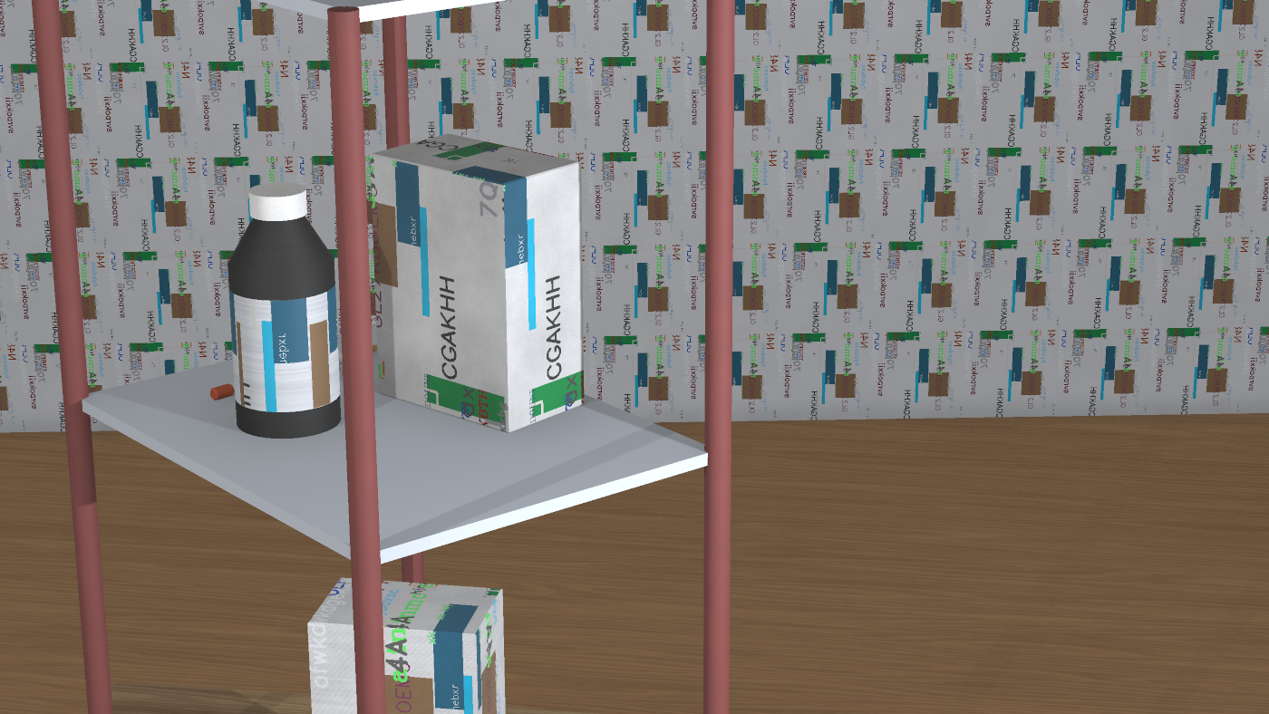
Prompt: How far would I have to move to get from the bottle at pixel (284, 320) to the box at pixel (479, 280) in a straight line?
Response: approximately 0.10 metres

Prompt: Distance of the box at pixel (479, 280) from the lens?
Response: approximately 1.37 metres

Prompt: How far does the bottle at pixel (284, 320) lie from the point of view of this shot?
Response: approximately 1.36 metres

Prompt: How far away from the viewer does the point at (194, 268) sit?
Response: approximately 4.22 metres

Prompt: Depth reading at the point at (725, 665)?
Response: approximately 1.40 metres

